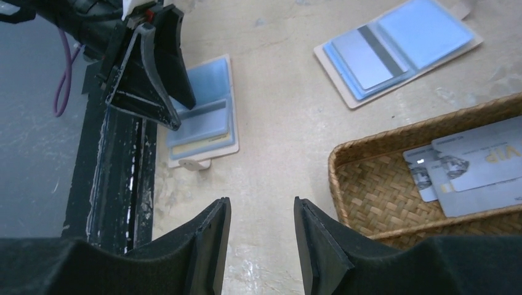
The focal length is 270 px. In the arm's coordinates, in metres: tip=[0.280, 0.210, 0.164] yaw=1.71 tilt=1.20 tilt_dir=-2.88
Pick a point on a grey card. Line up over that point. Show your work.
Grey card: pixel (421, 155)
Going straight down, the gripper lands at: (305, 244)
Offset right in the picture ≈ 0.125 m
Offset up in the picture ≈ 0.078 m
Picture right, in the arm's axes = (cos(yaw), sin(yaw)) = (cos(1.71), sin(1.71)) = (-0.139, 0.990)
Picture up, in the arm's axes = (-sin(yaw), cos(yaw)) = (-0.990, -0.139)
Move = offset right * picture right + offset up * picture up = 0.125 * (-0.139, 0.990) + 0.078 * (-0.990, -0.139) = (-0.095, 0.113) m
Target = tip + move = (0.280, 0.210) + (-0.095, 0.113) = (0.185, 0.323) m
Length of the move = sqrt((-0.095)^2 + 0.113^2) = 0.148 m
Lined up to begin with (within 0.02 m)? 0.148 >= 0.02, so no
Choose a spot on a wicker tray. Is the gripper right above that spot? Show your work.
Wicker tray: pixel (381, 208)
Going straight down, the gripper lands at: (305, 244)
Offset right in the picture ≈ 0.079 m
Offset up in the picture ≈ 0.030 m
Picture right, in the arm's axes = (cos(yaw), sin(yaw)) = (cos(1.71), sin(1.71)) = (-0.139, 0.990)
Picture up, in the arm's axes = (-sin(yaw), cos(yaw)) = (-0.990, -0.139)
Move = offset right * picture right + offset up * picture up = 0.079 * (-0.139, 0.990) + 0.030 * (-0.990, -0.139) = (-0.041, 0.074) m
Target = tip + move = (0.280, 0.210) + (-0.041, 0.074) = (0.239, 0.284) m
Length of the move = sqrt((-0.041)^2 + 0.074^2) = 0.085 m
Lined up (within 0.02 m)? 0.085 >= 0.02, so no
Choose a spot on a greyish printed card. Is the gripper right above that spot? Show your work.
Greyish printed card: pixel (479, 153)
Going straight down, the gripper lands at: (305, 244)
Offset right in the picture ≈ 0.173 m
Offset up in the picture ≈ 0.072 m
Picture right, in the arm's axes = (cos(yaw), sin(yaw)) = (cos(1.71), sin(1.71)) = (-0.139, 0.990)
Picture up, in the arm's axes = (-sin(yaw), cos(yaw)) = (-0.990, -0.139)
Move = offset right * picture right + offset up * picture up = 0.173 * (-0.139, 0.990) + 0.072 * (-0.990, -0.139) = (-0.095, 0.161) m
Target = tip + move = (0.280, 0.210) + (-0.095, 0.161) = (0.185, 0.371) m
Length of the move = sqrt((-0.095)^2 + 0.161^2) = 0.187 m
Lined up (within 0.02 m)? 0.187 >= 0.02, so no
